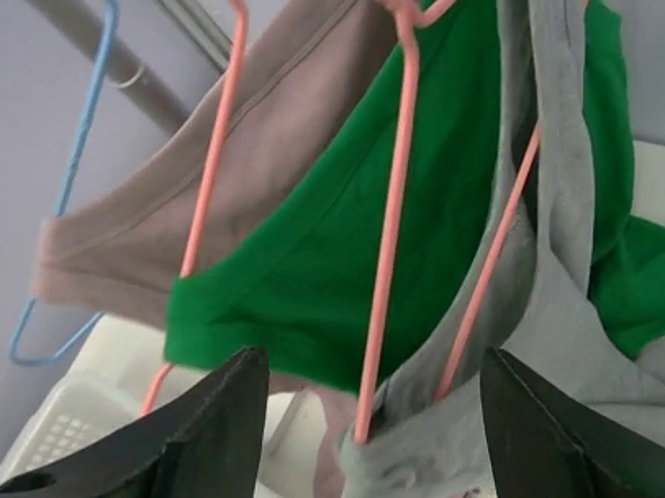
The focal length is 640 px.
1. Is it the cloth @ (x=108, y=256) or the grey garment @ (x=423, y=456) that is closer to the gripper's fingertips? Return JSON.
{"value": "grey garment"}
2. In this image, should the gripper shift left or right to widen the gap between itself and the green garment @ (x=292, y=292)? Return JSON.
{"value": "right"}
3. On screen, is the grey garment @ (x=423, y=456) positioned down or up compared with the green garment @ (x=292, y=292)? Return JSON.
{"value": "down"}
